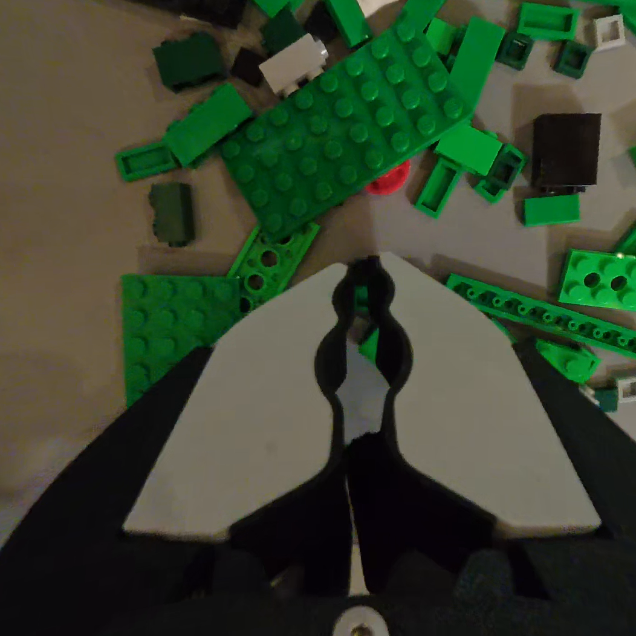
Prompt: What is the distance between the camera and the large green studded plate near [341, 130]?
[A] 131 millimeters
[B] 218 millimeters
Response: [A] 131 millimeters

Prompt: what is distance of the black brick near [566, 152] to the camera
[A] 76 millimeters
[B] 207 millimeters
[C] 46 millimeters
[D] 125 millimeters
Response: [D] 125 millimeters

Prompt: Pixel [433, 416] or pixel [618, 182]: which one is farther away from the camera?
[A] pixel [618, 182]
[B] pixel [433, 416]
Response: [A] pixel [618, 182]

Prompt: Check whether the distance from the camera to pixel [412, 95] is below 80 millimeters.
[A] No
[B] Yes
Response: [A] No

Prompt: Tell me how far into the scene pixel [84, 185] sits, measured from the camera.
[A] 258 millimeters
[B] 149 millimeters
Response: [B] 149 millimeters

